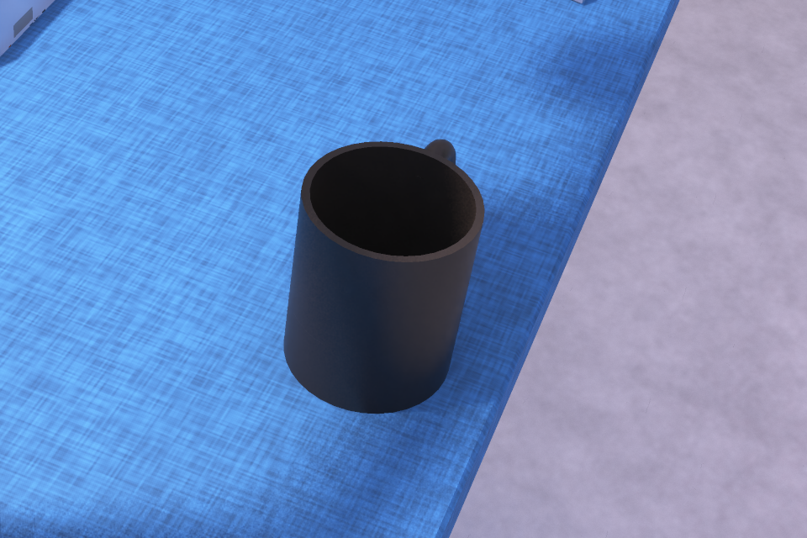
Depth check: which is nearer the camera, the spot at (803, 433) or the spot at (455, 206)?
the spot at (455, 206)
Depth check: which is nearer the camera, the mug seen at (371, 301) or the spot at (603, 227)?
the mug seen at (371, 301)
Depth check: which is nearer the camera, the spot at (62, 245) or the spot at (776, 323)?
the spot at (62, 245)
